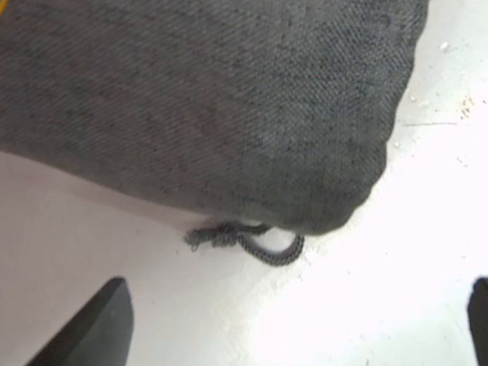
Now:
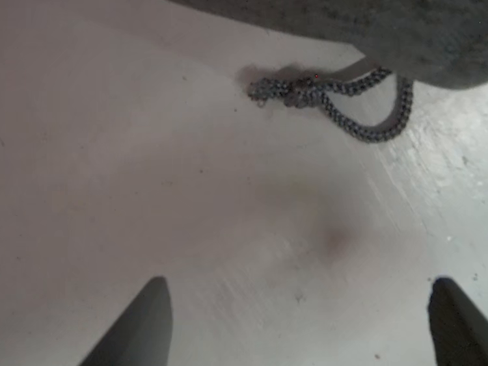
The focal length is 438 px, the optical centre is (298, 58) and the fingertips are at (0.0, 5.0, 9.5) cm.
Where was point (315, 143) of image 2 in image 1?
[238, 271]
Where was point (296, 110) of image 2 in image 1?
[221, 248]
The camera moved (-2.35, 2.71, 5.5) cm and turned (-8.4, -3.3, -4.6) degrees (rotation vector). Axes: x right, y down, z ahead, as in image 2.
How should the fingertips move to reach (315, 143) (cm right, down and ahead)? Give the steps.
Same point in image 1: (238, 271)
Lens distortion: small
Corrected for the turn = (238, 271) rotated by (8.4, 3.3, 4.6) degrees = (253, 191)
Parallax in x = 253 - 315 = -62 px
Pixels from centre = 253 - 298 = -45 px
Depth = (focal length * move right - pixels from centre * move ahead) / parallax = (438 * (-2.35) - (-45) * 5.5) / (-62) = (-1029.3 - (-247.5)) / (-62) = -781.8 / (-62) = 12.6 cm
Right of the camera = (x - centre x) * depth / focal length = (315 - 298) * 12.6 / 438 = 0.5 cm
Down from the camera = (y - centre y) * depth / focal length = (143 - 58) * 12.6 / 438 = 2.4 cm
From the fingertips = (right, down, depth) - fingertips = (0.5, 2.4, 12.6) - (0.0, 5.0, 9.5) = (0.5, -2.6, 3.1) cm
Between the fingers? no
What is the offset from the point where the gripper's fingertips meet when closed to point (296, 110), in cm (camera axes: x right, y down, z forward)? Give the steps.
Same point in image 1: (221, 248)
Lens distortion: small, but non-square pixels can throw off triangulation
Estimated depth: about 12.4 cm
Right of the camera = (x - centre x) * depth / focal length = (296 - 298) * 12.4 / 438 = -0.1 cm
Down from the camera = (y - centre y) * depth / focal length = (110 - 58) * 12.4 / 438 = 1.5 cm
From the fingertips = (right, down, depth) - fingertips = (-0.1, 1.5, 12.4) - (0.0, 5.0, 9.5) = (-0.1, -3.5, 2.9) cm
Between the fingers? no
